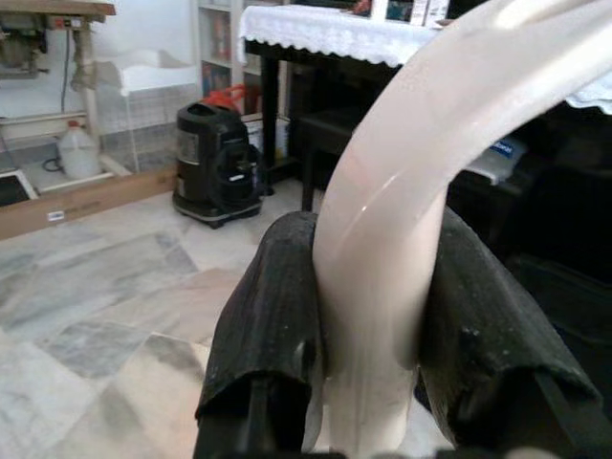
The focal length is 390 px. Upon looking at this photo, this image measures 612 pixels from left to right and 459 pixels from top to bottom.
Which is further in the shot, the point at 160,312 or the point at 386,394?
the point at 160,312

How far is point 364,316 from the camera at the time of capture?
65 mm

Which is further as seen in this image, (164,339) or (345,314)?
(164,339)

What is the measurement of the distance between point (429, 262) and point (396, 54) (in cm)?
119.0

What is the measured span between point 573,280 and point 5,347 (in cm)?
143.6

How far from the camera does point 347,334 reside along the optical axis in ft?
0.225

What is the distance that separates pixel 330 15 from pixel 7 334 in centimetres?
128.6

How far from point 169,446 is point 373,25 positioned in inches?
47.62

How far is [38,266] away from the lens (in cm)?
120.7

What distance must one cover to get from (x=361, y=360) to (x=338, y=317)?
0.011m

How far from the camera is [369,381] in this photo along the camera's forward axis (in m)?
0.075

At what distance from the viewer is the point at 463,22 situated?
93 mm

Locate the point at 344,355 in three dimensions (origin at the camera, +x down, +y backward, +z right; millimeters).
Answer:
(24, -71, 7)

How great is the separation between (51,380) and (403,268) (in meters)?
1.095

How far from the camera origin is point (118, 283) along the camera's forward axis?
1.173 metres

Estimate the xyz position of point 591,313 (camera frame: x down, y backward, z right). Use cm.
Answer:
(20.7, -89.1, 65.6)

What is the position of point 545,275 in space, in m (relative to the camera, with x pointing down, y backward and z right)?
(0.135, -0.996, 0.616)

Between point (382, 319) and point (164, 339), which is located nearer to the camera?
point (382, 319)

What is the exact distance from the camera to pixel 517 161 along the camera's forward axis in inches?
40.89

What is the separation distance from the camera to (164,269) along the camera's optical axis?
124.5 cm

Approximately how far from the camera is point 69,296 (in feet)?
3.635
